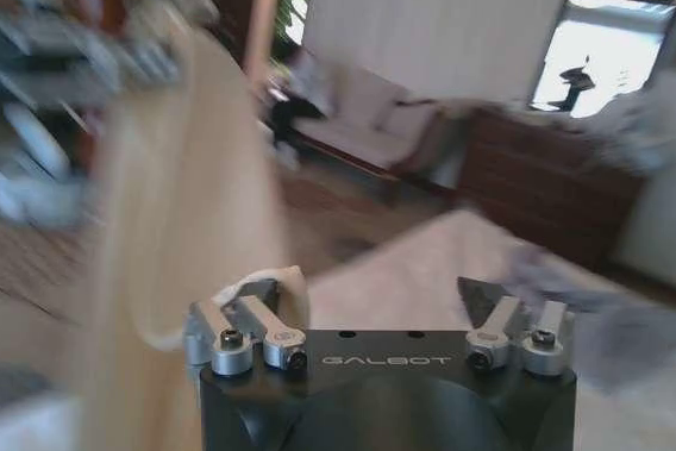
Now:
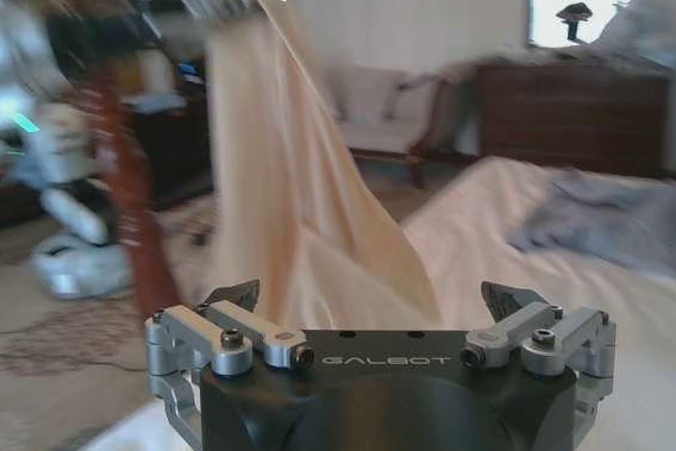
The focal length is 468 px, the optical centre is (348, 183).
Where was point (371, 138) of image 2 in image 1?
[356, 145]
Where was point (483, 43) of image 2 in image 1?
[488, 87]
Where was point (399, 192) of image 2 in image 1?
[367, 203]
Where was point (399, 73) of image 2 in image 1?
[401, 89]
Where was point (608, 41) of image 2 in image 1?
[601, 123]
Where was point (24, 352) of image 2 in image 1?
out of view
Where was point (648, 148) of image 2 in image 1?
[607, 235]
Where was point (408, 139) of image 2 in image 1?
[390, 157]
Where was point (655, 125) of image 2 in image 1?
[620, 216]
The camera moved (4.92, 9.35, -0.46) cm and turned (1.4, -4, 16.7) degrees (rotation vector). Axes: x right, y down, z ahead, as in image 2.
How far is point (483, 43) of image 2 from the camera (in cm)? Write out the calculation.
Same point in image 1: (488, 87)
Lens distortion: small
Corrected for the turn = (488, 87) rotated by (-1.4, 4, -16.7) degrees = (490, 55)
Shift in y = 55 - 43 = 12 px
Pixels from centre = 55 - 183 = -128 px
Depth = (focal length · move down - pixels from centre · move ahead) / shift = (468 · 9.35 - (-128) · (-0.46)) / 12 = (4375.8 - 58.88) / 12 = 4316.92 / 12 = 359.7 cm
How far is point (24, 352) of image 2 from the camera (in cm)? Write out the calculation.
Same point in image 1: out of view, so can't triangulate
Depth by eye ≈ 191.8 cm
